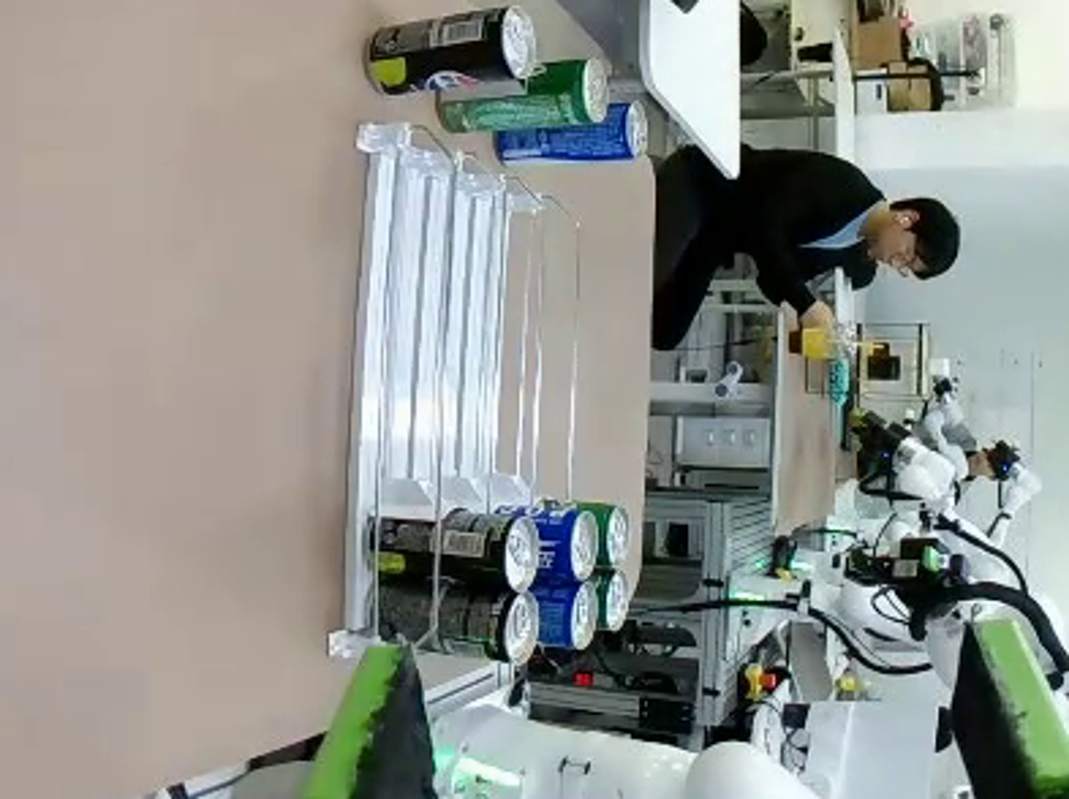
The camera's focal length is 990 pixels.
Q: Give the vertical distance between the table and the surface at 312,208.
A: approx. 0.000 metres
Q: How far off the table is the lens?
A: approx. 0.412 metres
